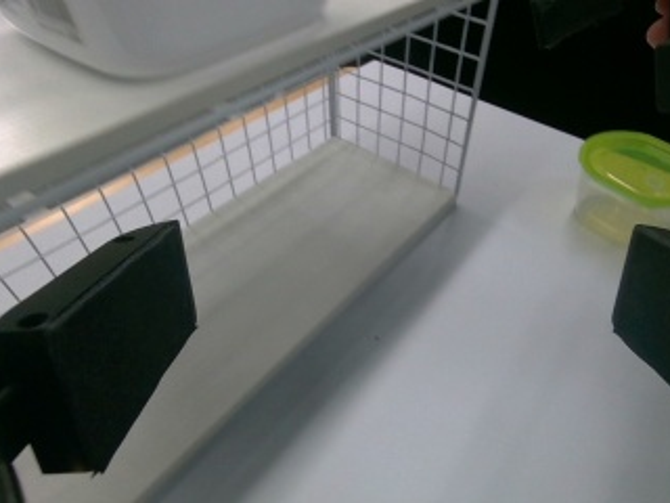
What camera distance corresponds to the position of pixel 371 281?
35.5cm

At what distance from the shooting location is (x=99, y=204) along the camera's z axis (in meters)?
0.443

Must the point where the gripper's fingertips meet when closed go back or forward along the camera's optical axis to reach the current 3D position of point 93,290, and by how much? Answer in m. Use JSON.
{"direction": "back", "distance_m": 0.043}

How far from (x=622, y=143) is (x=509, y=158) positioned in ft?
0.380

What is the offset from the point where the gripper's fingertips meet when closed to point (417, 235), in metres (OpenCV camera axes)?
(0.052, -0.016, 0.277)

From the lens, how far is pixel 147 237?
83 mm

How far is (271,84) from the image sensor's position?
0.196m

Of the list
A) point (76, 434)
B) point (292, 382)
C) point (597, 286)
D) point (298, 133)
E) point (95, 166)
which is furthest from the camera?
point (298, 133)

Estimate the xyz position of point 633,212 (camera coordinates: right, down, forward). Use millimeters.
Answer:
(260, -34, 374)

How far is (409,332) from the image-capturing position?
32.9 centimetres

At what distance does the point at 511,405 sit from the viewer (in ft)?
0.942

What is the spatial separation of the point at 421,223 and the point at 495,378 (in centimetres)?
14.5

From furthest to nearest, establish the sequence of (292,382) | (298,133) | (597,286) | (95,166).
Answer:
1. (298,133)
2. (597,286)
3. (292,382)
4. (95,166)

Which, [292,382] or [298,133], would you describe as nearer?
[292,382]

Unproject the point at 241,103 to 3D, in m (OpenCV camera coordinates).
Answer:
(-0.037, -0.059, 0.185)

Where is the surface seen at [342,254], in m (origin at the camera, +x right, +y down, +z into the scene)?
(0.007, 0.002, 0.365)

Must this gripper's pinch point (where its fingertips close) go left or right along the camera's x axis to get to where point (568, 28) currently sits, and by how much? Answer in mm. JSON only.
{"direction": "right", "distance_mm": 93}

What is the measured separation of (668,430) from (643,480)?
0.042 m

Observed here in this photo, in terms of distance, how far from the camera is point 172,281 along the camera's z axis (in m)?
0.086

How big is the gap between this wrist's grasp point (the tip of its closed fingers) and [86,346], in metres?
0.071

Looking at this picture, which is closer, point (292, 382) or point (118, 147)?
point (118, 147)

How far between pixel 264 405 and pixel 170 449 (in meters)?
0.059

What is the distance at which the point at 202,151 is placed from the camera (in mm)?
497

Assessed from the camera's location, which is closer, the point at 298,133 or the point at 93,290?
the point at 93,290

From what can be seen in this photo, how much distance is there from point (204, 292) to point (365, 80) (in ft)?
1.280

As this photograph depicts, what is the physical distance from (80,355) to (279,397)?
24.9 cm

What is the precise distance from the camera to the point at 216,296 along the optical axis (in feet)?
1.115
